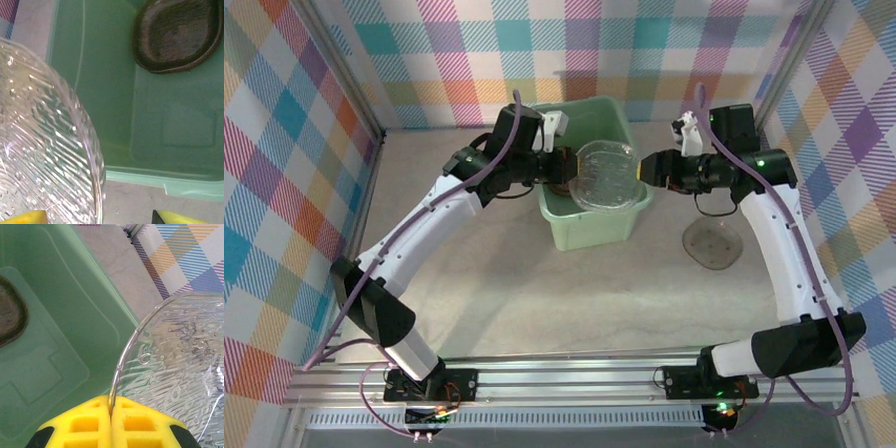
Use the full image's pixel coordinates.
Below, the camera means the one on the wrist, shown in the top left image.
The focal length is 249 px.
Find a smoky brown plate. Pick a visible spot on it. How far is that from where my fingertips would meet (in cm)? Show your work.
Where the fingertips would meet: pixel (99, 223), depth ≈ 9.3 cm
Smoky brown plate: pixel (179, 25), depth ≈ 40.0 cm
Forward = object depth - fingertip depth = 40.0 - 9.3 = 30.7 cm
Right of the fingertips ≈ 13.4 cm
Down from the fingertips ≈ -20.5 cm
Distance = √(forward² + right² + down²) = √(30.7² + 13.4² + (-20.5)²) = 39.3 cm
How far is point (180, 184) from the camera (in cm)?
19.2
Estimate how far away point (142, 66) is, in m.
0.423
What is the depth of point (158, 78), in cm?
43.2
